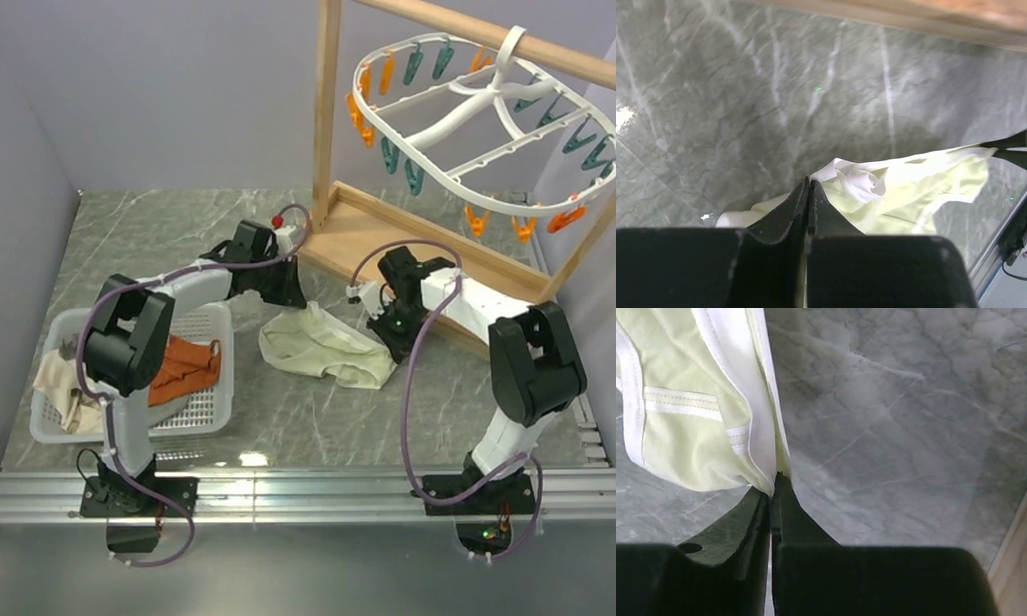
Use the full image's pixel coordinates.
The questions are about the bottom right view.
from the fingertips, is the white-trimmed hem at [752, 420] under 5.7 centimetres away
Yes
